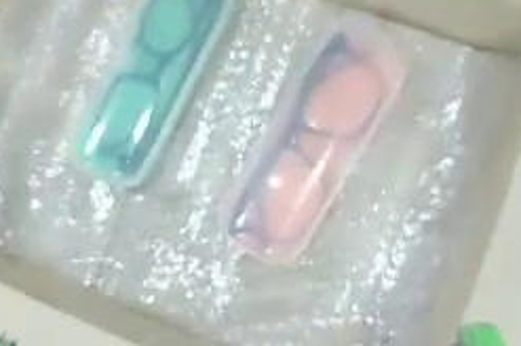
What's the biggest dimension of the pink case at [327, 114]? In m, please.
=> Roughly 0.174 meters.
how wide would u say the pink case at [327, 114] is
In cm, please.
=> Roughly 6.4 centimeters.
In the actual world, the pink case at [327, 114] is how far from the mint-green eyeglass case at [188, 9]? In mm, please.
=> Looks like 122 millimeters.
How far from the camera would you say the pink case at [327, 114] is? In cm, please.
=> Around 51.1 centimeters.
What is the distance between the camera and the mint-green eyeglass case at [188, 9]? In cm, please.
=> About 53.1 centimeters.
